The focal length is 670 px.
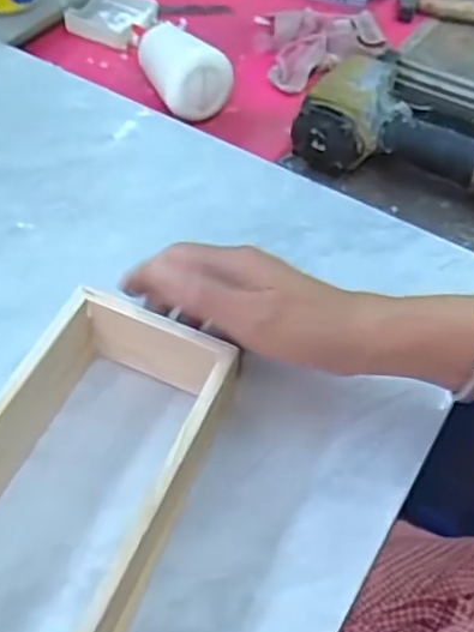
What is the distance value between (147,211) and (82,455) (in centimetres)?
20.6

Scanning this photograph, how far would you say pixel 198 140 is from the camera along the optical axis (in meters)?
0.564

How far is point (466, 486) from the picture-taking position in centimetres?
95.6

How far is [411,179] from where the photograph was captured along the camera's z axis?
21.74 inches

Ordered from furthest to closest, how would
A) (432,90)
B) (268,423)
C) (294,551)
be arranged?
(432,90)
(268,423)
(294,551)

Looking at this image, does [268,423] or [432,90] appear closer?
[268,423]

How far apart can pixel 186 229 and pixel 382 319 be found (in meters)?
0.202

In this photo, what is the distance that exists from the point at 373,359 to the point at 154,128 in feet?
1.028

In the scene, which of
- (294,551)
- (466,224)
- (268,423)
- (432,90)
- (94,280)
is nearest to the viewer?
(294,551)

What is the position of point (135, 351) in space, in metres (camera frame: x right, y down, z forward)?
(-0.062, 0.022, 0.408)

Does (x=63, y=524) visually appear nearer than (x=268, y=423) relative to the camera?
Yes

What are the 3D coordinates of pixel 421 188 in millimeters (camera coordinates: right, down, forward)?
(152, -105, 552)

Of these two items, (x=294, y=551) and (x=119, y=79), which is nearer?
(x=294, y=551)

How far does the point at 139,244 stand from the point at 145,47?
23.0cm

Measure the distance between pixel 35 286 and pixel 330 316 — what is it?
22.0cm

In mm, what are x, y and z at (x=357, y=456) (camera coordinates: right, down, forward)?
(71, 83, 396)

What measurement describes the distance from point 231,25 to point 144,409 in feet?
1.589

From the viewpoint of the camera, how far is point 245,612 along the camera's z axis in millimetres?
343

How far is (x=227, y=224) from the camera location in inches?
20.03

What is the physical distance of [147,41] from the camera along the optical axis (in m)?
0.614

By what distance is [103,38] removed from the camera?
685mm

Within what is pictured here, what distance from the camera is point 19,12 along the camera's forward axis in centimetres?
68.1

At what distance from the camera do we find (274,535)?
14.44 inches
